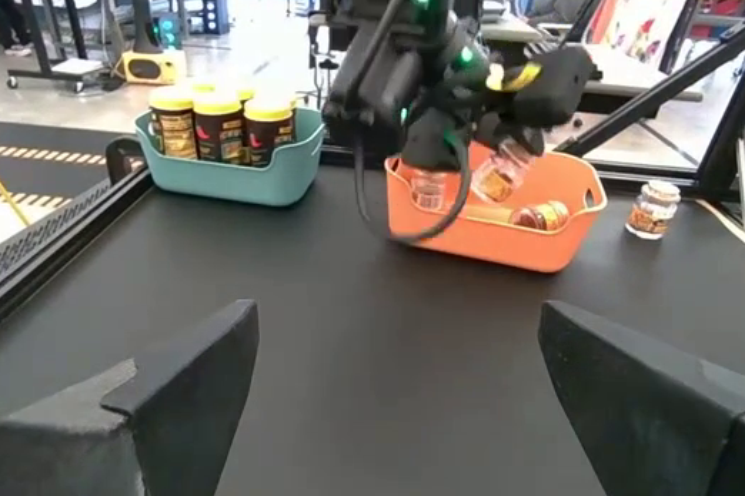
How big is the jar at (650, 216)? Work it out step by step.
Actual span ≈ 6.6 cm
Endpoints: (640, 237), (667, 182)
Apparent span = √((667 − 640)² + (237 − 182)²) = 61 px
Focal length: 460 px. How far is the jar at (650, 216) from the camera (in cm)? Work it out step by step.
Distance = focal length × actual span / apparent span = 460 × 6.6 / 61 = 49.8 cm
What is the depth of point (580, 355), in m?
0.09
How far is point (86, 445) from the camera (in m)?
0.05
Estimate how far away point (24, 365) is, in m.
0.32
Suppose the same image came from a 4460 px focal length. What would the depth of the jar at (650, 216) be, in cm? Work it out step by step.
Distance = focal length × actual span / apparent span = 4460 × 6.6 / 61 = 482.6 cm
